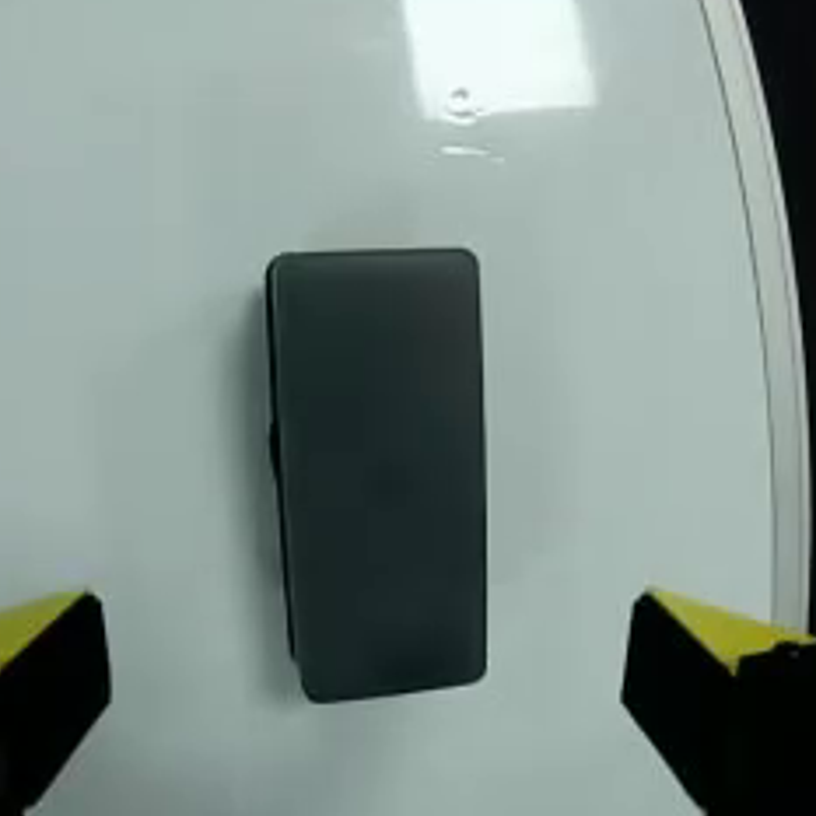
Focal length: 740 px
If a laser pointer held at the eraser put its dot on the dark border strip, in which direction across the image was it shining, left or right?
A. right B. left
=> A.
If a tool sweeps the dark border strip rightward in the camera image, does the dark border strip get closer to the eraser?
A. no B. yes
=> A.
